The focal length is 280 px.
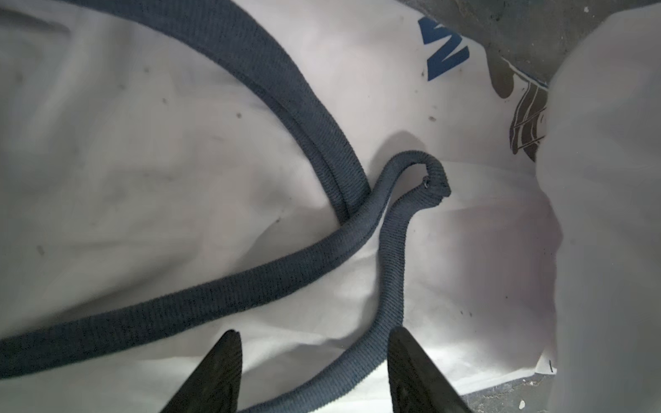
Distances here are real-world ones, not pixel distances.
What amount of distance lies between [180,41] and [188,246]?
0.071 m

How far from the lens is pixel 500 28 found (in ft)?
0.579

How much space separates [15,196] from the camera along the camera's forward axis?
0.269 ft

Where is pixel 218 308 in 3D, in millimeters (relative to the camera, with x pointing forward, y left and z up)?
(103, 41, -35)

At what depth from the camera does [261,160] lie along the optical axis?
115mm

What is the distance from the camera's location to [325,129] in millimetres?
117

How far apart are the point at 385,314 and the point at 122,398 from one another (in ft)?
0.361

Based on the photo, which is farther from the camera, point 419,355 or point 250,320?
point 250,320

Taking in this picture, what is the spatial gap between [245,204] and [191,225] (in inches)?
0.86

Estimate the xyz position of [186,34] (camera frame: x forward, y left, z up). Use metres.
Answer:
(0.090, 0.049, 0.055)

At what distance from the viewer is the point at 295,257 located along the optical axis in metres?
0.116

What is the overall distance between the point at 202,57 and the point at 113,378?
0.375 feet

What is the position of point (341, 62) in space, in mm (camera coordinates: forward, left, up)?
(124, -5, 61)

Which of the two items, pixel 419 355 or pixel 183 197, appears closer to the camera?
pixel 419 355

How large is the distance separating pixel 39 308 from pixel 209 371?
0.066m

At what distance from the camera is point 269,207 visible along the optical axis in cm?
12.0

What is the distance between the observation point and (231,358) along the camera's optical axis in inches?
3.37

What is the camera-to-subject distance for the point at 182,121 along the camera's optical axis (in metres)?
0.100

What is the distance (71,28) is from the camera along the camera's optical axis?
3.22 inches

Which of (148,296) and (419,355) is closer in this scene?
(419,355)

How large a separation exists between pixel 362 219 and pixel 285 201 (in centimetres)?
3.5
